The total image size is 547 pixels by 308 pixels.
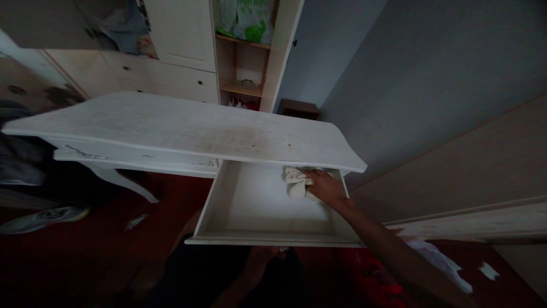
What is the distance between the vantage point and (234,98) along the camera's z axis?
1.593 m

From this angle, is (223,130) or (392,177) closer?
(223,130)

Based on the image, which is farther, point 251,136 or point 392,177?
point 392,177

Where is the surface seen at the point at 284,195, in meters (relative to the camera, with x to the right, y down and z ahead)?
(0.045, 0.177, 0.437)

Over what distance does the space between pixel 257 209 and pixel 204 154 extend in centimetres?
26.4

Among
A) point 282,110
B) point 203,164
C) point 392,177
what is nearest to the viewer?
point 203,164

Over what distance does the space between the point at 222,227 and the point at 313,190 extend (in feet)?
0.930

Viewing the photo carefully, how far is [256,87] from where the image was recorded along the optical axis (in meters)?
1.395

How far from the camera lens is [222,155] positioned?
1.238 ft

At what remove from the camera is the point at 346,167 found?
43.3cm

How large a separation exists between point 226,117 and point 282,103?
1384 millimetres

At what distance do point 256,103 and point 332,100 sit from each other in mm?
932

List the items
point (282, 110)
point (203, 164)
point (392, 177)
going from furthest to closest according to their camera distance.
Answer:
point (282, 110) > point (392, 177) > point (203, 164)

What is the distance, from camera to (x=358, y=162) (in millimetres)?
453

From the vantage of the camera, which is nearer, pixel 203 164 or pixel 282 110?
pixel 203 164

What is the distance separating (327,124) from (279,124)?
0.246 meters

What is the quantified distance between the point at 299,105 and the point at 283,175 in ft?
5.076

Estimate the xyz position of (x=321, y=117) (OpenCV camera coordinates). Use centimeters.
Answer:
(66.0, -64.9, 174.2)

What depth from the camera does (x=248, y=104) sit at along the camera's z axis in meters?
1.684

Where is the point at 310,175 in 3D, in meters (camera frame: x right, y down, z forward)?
(0.117, 0.085, 0.402)

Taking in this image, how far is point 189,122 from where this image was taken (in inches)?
18.31

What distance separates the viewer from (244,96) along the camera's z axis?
1.744m

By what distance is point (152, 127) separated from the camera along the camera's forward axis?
404 mm
